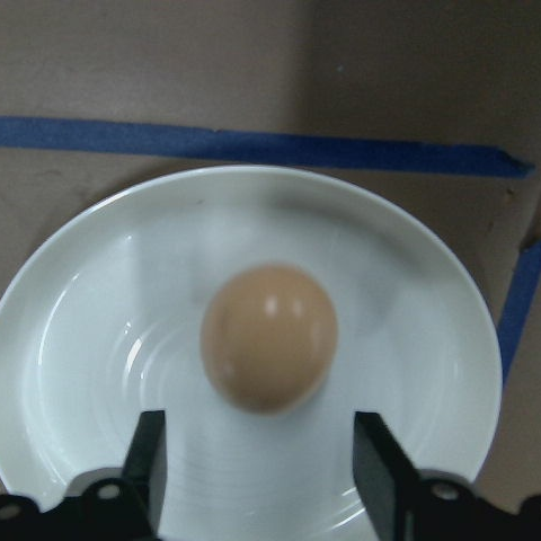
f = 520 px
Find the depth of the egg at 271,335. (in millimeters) 184
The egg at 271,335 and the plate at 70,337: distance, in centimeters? 7.3
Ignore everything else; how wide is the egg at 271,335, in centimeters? 5.0
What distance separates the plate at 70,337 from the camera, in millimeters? 192
